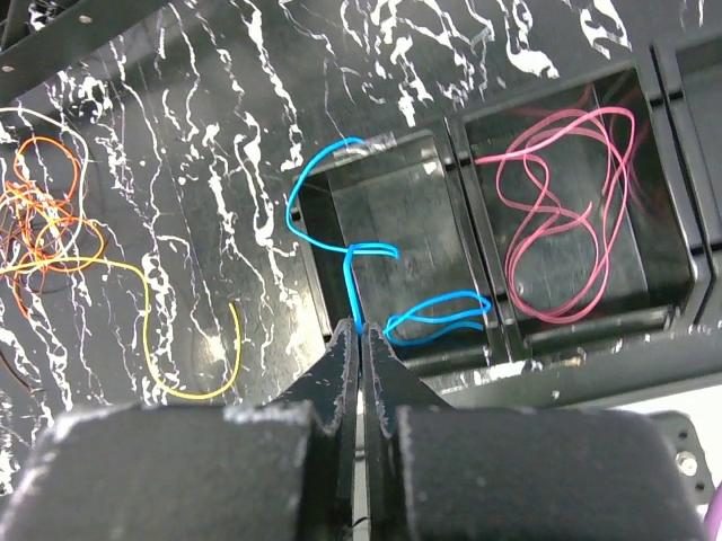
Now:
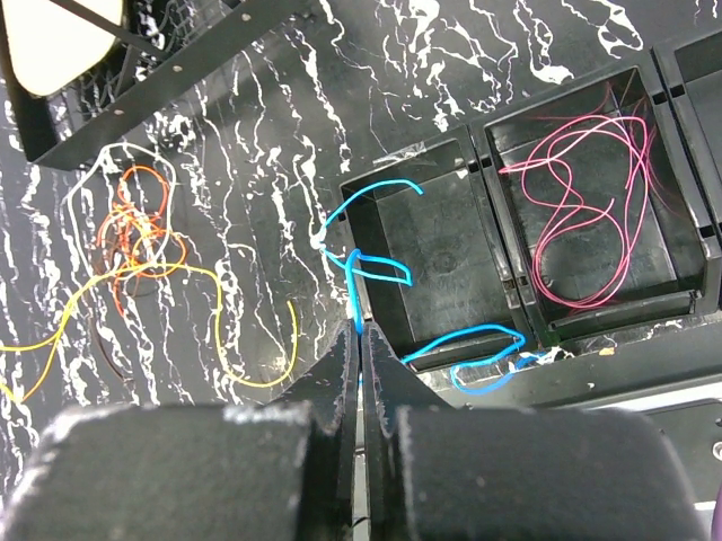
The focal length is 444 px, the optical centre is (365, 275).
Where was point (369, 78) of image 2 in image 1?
[324, 50]
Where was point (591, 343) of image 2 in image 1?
[560, 354]
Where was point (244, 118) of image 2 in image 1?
[173, 87]
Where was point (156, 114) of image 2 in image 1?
[60, 74]
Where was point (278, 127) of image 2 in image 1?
[215, 101]
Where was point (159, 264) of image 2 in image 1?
[71, 257]
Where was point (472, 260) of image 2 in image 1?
[438, 264]
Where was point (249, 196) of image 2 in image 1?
[182, 181]
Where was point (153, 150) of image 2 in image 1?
[59, 118]
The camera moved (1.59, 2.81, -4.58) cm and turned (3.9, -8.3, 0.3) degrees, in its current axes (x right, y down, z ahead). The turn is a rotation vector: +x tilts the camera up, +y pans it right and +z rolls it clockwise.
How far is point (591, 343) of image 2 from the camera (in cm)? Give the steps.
Match in image 1: (560, 354)
Lens distortion: small
Corrected for the turn = (560, 354) rotated by (-3.9, 8.3, -0.3) degrees = (647, 392)
Disparity in x = 647 − 591 = 56 px
Pixels from centre = 647 − 365 = 282 px
Depth = (focal length × move right − pixels from centre × move ahead) ÷ disparity = (444 × 1.59 − 282 × (-4.58)) ÷ 56 = (705.96 − (-1291.56)) ÷ 56 = 1997.52 ÷ 56 = 35.7 cm
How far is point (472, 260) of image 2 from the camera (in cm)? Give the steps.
Match in image 1: (438, 264)
Lens distortion: small
Corrected for the turn = (438, 264) rotated by (-3.9, 8.3, -0.3) degrees = (506, 294)
Disparity in x = 506 − 472 = 34 px
Pixels from centre = 506 − 365 = 141 px
Depth = (focal length × move right − pixels from centre × move ahead) ÷ disparity = (444 × 1.59 − 141 × (-4.58)) ÷ 34 = (705.96 − (-645.78)) ÷ 34 = 1351.74 ÷ 34 = 39.8 cm
